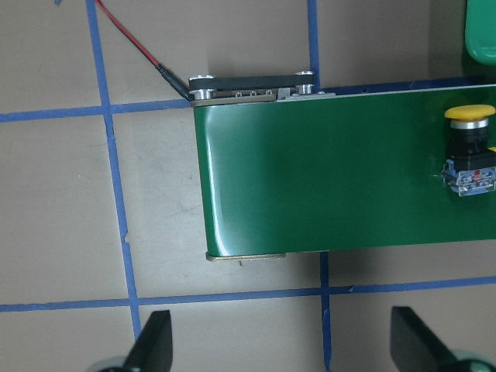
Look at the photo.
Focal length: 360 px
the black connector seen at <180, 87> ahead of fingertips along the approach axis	25 centimetres
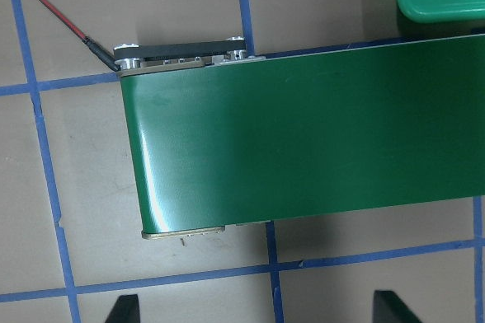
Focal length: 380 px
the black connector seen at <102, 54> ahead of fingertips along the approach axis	26 centimetres
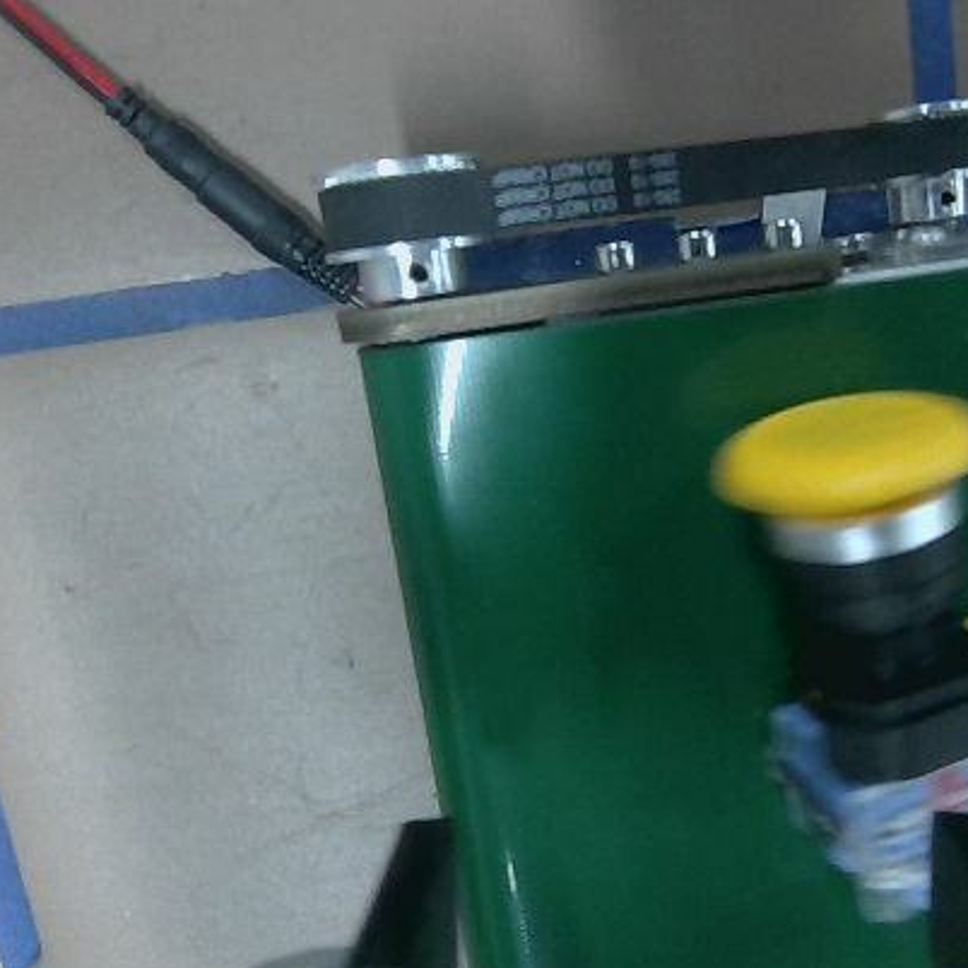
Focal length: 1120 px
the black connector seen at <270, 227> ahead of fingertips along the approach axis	8 centimetres
